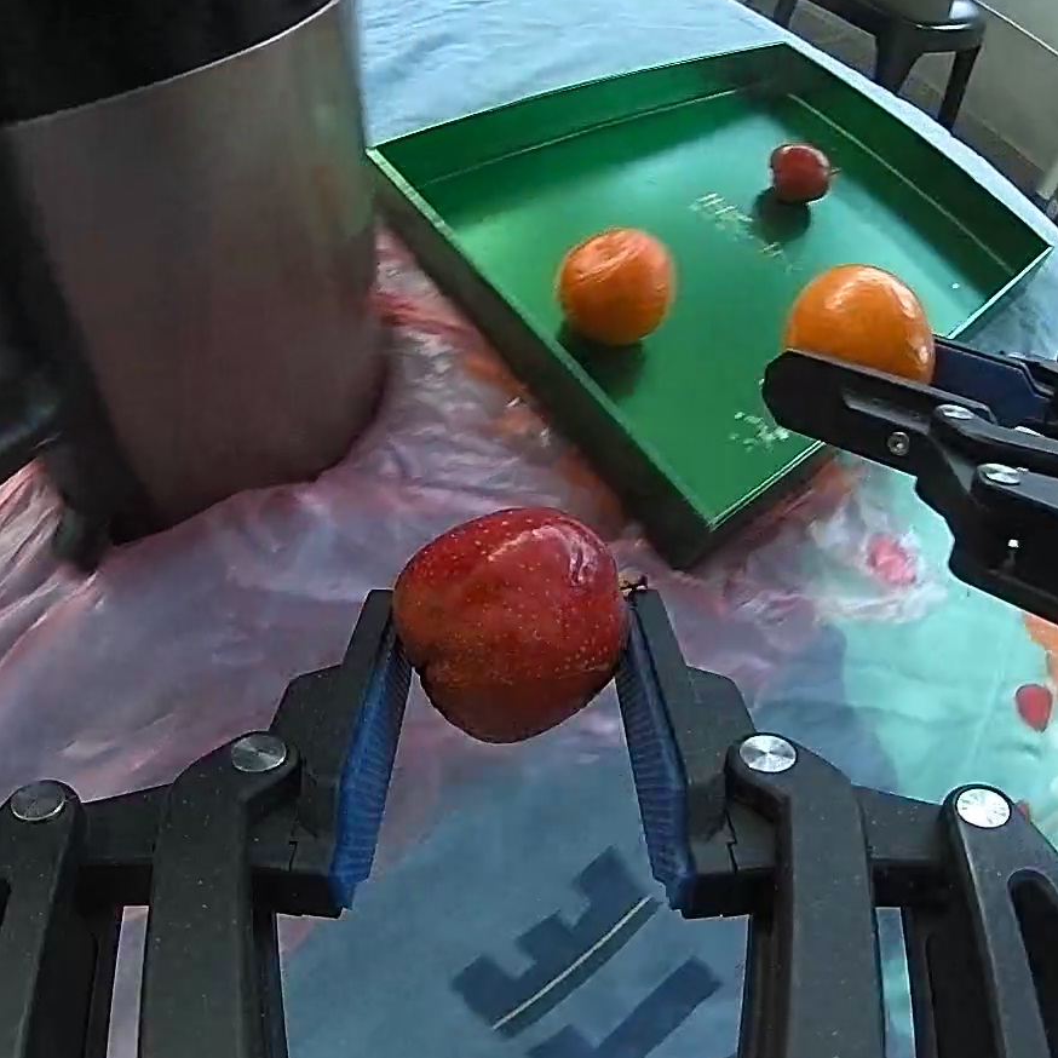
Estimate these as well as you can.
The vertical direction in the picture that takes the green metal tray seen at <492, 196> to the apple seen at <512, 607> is down.
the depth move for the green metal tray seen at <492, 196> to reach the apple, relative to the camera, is closer
